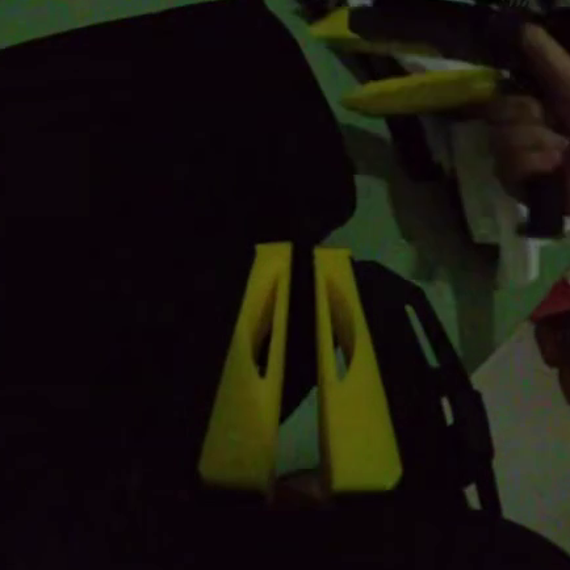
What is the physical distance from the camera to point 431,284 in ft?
1.094

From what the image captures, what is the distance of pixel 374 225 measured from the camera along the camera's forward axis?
326 millimetres

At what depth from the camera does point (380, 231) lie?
0.326 metres

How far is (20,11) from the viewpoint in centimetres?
25.1

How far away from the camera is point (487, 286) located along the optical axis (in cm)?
36.1

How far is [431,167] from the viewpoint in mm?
344

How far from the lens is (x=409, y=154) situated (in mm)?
352
